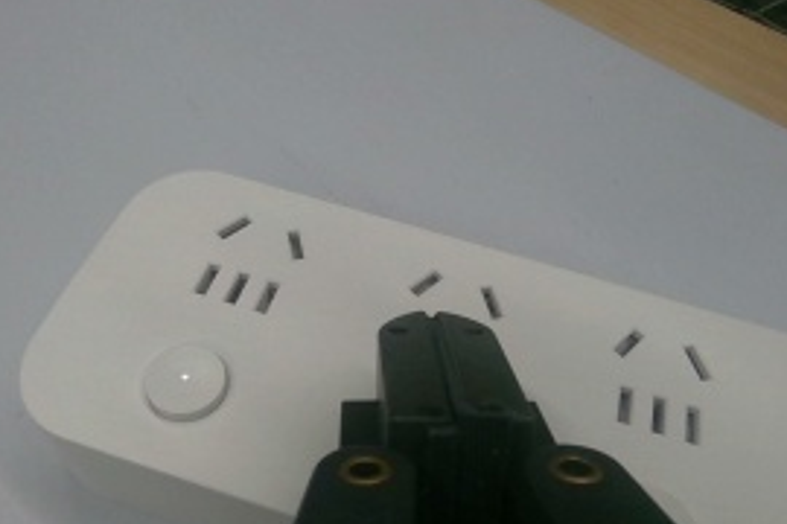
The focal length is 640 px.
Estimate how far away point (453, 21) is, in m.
0.230
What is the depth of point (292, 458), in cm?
10.7
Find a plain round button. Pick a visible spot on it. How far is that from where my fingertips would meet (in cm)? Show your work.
Where the fingertips would meet: pixel (410, 365), depth ≈ 11.2 cm
Plain round button: pixel (188, 371), depth ≈ 11.2 cm
Ahead = object depth − fingertip depth = 11.2 − 11.2 = 0.0 cm
Right of the fingertips ≈ -3.9 cm
Down from the fingertips ≈ 0.1 cm
Distance = √(ahead² + right² + down²) = √(0.0² + (-3.9)² + 0.1²) = 3.9 cm
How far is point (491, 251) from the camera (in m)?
0.134
